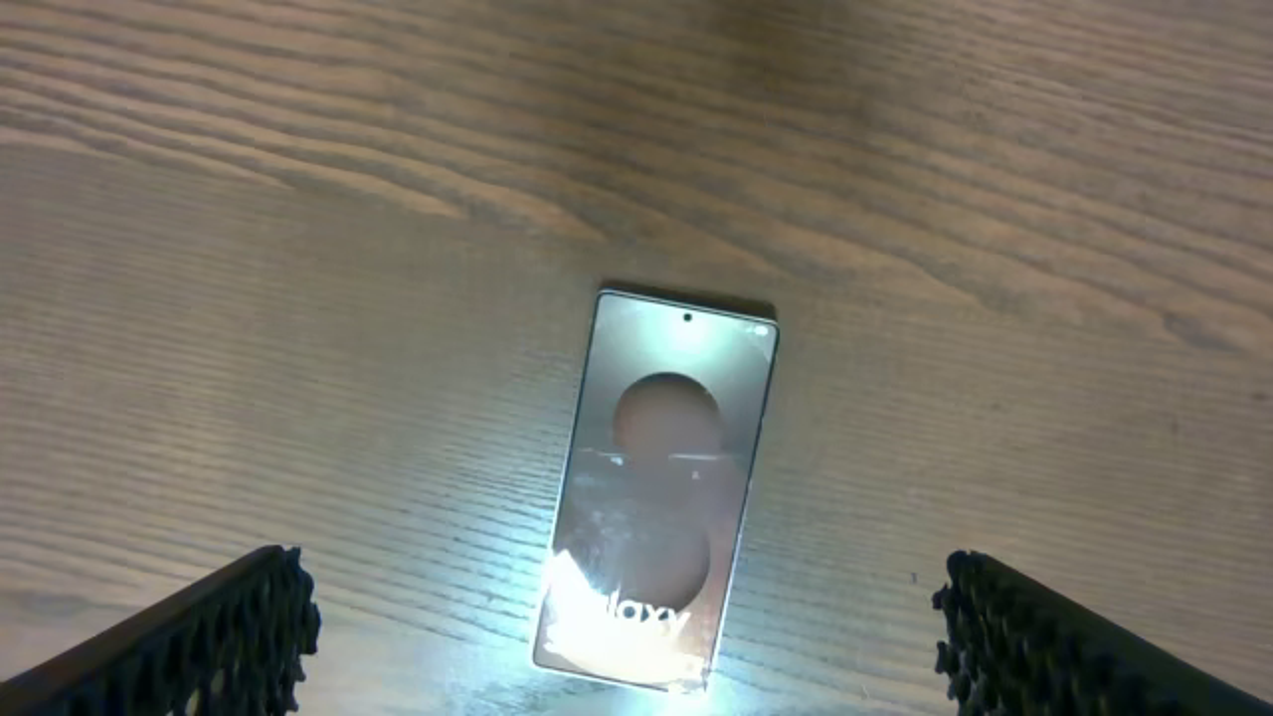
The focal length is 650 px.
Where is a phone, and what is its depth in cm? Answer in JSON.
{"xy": [679, 366], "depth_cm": 26.5}
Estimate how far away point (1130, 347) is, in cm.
27.5
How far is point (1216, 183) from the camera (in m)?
0.272
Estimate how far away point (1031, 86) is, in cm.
27.0
